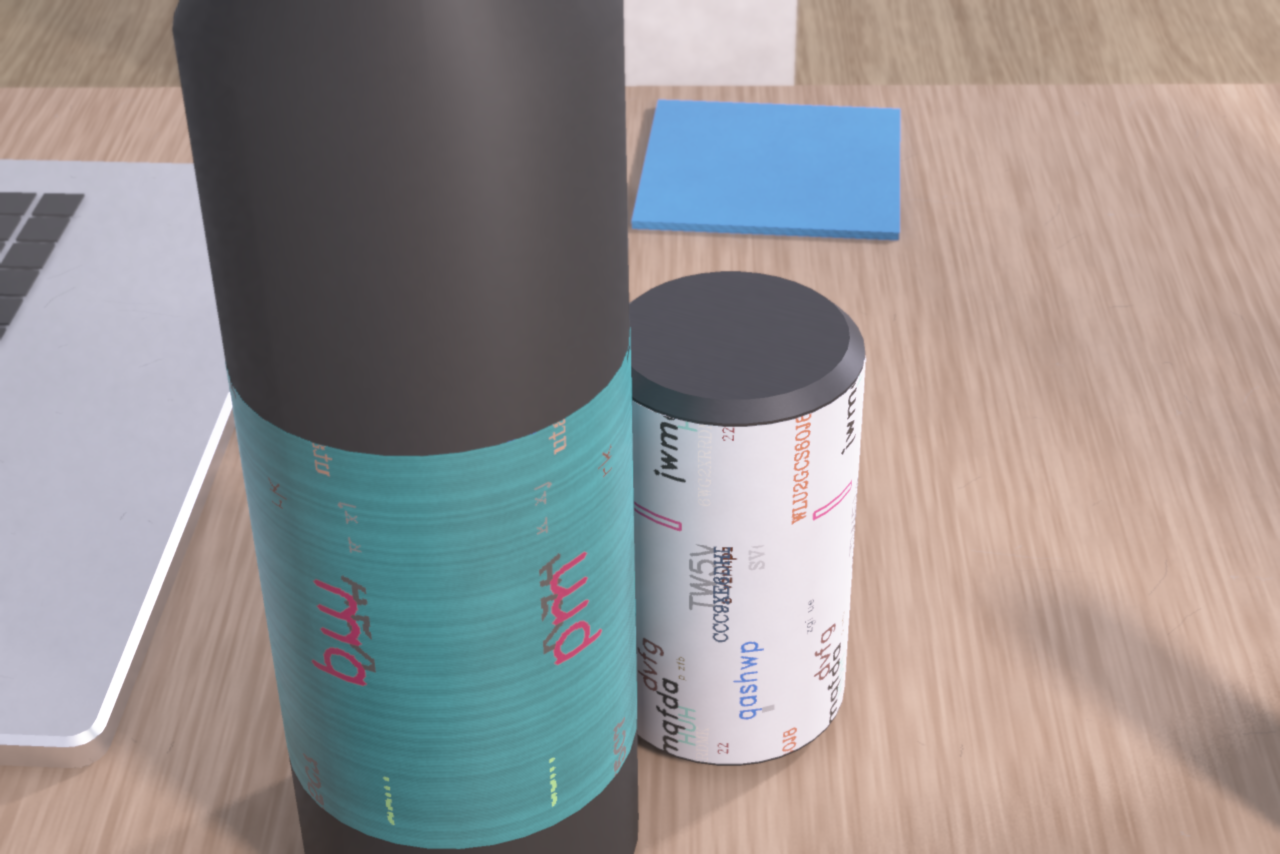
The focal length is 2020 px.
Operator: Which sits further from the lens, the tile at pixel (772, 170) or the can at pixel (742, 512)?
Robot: The tile
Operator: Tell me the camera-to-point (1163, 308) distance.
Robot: 28.8 inches
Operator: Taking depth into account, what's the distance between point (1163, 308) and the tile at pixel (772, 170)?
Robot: 6.6 inches
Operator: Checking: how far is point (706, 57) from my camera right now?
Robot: 85.6 inches
